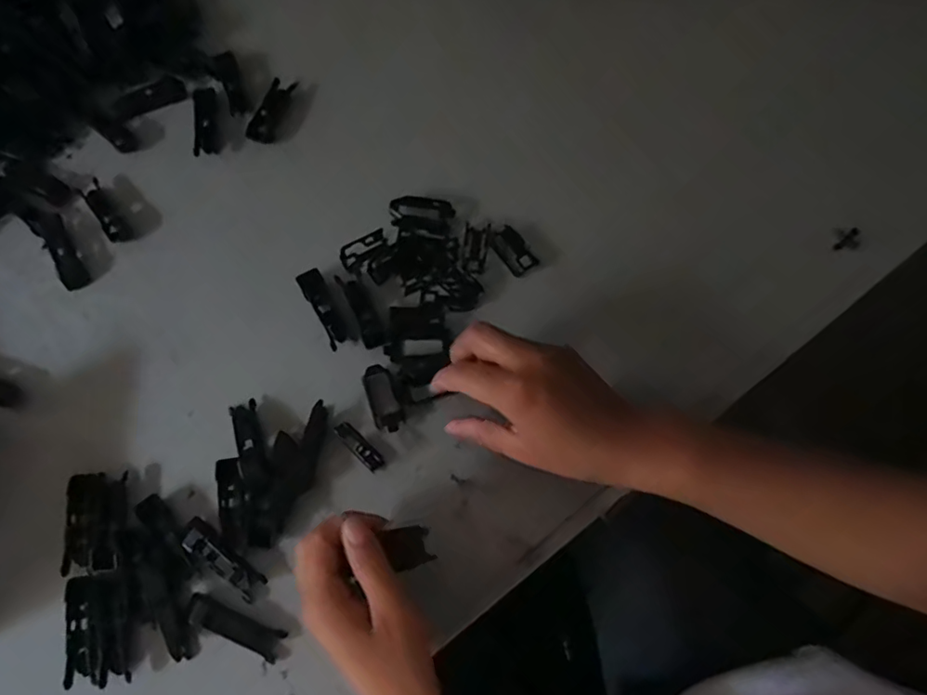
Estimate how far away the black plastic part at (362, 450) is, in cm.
40.2
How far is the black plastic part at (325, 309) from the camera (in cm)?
43.3
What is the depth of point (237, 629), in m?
0.367
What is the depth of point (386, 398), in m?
0.408
